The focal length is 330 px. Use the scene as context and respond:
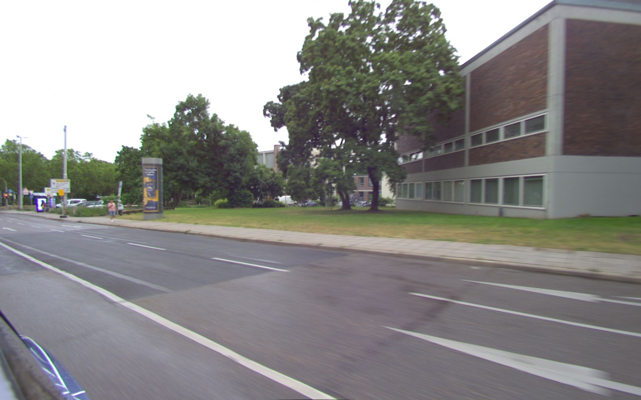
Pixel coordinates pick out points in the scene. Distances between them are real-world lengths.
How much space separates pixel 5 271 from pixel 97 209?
31.6 meters

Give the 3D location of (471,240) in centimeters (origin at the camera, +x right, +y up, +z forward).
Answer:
(480, -124, 1025)

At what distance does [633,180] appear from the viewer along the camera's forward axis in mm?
15697

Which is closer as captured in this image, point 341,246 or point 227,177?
point 341,246

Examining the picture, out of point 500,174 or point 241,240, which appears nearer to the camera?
point 241,240

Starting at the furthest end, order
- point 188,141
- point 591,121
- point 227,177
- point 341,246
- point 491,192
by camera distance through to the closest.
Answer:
point 188,141 → point 227,177 → point 491,192 → point 591,121 → point 341,246

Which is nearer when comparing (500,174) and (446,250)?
(446,250)

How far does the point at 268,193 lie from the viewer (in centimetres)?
4801

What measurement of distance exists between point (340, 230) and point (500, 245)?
631 centimetres

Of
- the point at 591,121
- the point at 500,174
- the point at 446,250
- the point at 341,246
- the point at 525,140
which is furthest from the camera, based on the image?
the point at 500,174

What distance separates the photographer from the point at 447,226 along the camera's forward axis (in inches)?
502

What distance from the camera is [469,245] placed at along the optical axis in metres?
9.47

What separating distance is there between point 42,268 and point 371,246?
827 centimetres

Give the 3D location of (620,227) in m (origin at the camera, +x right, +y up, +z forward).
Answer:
(9.88, -0.89, 10.78)

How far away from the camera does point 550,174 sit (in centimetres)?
1554

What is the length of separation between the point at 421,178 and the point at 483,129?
9.67 m

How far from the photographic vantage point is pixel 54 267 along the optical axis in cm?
762

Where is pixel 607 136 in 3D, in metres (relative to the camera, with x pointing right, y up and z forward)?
(13.59, 2.83, 15.51)

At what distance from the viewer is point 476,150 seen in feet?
70.2

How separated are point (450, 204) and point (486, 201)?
4.32m

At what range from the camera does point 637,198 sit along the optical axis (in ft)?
51.5

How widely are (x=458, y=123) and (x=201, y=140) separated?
2869 cm

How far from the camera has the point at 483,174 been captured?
2068 centimetres
